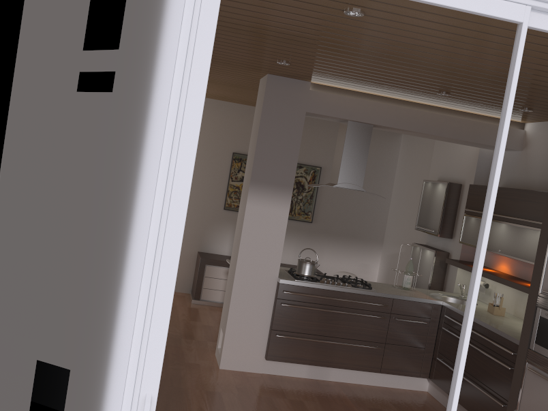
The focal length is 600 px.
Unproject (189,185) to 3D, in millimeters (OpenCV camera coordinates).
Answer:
(-269, -65, 1918)

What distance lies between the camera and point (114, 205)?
185 centimetres

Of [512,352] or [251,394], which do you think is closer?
[512,352]

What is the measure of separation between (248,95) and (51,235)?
550 cm

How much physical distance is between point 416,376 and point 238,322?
1779mm

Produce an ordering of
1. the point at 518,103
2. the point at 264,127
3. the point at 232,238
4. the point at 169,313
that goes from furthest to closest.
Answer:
the point at 232,238
the point at 264,127
the point at 518,103
the point at 169,313

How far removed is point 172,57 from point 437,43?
204 centimetres

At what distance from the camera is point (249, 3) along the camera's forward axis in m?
3.18

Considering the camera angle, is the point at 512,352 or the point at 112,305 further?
the point at 512,352

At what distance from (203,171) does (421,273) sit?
10.5 feet

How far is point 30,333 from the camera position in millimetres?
1833

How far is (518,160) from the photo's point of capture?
5.93 meters

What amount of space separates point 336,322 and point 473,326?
3.87 feet

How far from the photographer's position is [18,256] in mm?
1807

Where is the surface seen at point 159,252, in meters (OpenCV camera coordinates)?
(-0.37, 0.15, 1.91)

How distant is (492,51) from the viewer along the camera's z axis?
341 cm

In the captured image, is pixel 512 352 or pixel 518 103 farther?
pixel 518 103

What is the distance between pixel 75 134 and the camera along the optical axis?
1.81 metres

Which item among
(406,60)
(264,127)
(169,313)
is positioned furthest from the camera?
(264,127)

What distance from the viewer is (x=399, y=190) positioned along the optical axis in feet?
28.1

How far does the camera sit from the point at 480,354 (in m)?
5.06

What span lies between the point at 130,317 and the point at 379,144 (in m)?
7.20

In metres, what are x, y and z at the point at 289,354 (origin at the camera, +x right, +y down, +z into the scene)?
(0.14, 1.36, 5.54)
